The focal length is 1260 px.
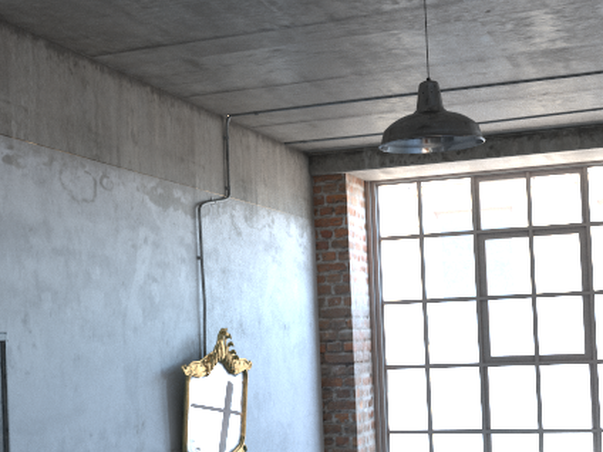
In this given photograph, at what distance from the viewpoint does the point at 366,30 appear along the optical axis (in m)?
7.04

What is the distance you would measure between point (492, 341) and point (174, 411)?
4.42m

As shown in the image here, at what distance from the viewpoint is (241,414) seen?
29.5ft

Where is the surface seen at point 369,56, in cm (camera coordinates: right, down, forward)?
(39, -100, 766)

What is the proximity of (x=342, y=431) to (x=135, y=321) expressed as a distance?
13.3ft

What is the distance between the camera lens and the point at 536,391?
11.5 m

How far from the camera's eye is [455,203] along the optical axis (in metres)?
11.8

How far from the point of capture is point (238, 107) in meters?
9.00

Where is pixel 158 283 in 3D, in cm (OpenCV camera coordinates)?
(-90, 36, 792)

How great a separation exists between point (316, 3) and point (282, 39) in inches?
27.9

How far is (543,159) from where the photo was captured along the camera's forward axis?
1117 centimetres

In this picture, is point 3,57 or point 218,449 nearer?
point 3,57

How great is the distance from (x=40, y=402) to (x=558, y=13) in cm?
340

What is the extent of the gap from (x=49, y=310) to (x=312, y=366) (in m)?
4.81

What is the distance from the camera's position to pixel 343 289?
11.3 metres

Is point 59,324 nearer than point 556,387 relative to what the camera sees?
Yes

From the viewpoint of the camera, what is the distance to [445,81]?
8570 mm

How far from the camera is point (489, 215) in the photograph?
11.7 metres

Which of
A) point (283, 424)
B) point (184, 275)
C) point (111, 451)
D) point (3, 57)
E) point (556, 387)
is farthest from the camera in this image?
point (556, 387)

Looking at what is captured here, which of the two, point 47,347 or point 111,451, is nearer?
point 47,347

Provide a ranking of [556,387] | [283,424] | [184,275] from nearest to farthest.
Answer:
[184,275]
[283,424]
[556,387]

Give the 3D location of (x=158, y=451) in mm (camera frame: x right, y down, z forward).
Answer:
(-881, 1399, 7727)

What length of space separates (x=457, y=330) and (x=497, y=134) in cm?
192
